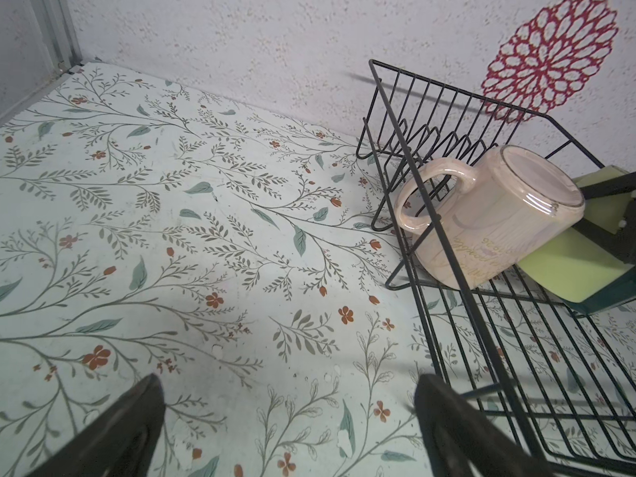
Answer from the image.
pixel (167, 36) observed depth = 39.6 centimeters
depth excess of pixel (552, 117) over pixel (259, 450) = 34.2 centimeters
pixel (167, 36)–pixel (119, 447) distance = 51.3 centimeters
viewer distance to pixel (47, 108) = 29.6 centimeters
